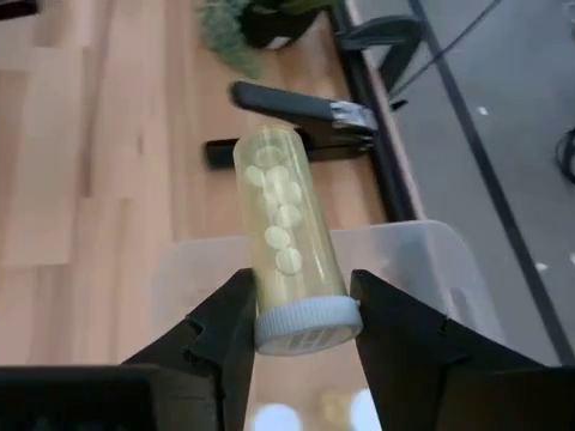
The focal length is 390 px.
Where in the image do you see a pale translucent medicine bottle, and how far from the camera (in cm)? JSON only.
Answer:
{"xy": [280, 228], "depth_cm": 10.5}

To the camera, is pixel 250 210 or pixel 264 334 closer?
pixel 264 334

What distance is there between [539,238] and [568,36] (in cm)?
134.8

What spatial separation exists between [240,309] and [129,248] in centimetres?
22.6

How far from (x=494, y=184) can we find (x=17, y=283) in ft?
5.29

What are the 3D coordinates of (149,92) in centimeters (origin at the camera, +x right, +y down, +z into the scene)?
(-12.3, -10.9, 34.0)

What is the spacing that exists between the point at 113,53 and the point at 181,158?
12.8cm

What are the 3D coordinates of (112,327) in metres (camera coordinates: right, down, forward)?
(-0.117, 0.075, 0.253)

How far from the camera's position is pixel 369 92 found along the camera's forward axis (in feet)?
1.25

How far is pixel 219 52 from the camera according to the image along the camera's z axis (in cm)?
37.3

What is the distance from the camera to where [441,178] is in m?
1.47

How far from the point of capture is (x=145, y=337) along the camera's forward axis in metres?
0.26

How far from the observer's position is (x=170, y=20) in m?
0.38

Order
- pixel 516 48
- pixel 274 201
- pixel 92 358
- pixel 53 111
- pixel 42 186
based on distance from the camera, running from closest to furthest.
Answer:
1. pixel 274 201
2. pixel 92 358
3. pixel 42 186
4. pixel 53 111
5. pixel 516 48

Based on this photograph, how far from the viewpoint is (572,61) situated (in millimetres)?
2009

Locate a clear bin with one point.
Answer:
(431,259)

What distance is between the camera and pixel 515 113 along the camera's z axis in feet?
5.70

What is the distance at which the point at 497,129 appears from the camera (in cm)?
166.3

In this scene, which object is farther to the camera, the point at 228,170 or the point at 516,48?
the point at 516,48
